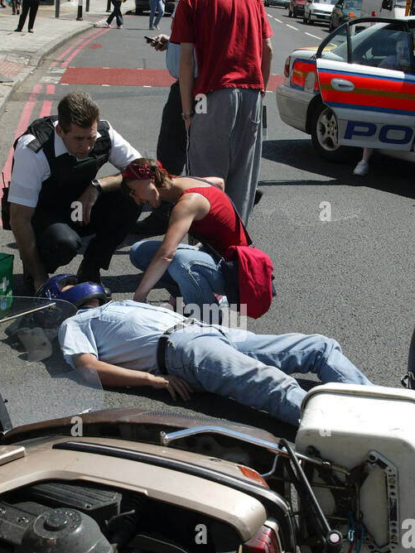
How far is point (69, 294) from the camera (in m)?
3.979
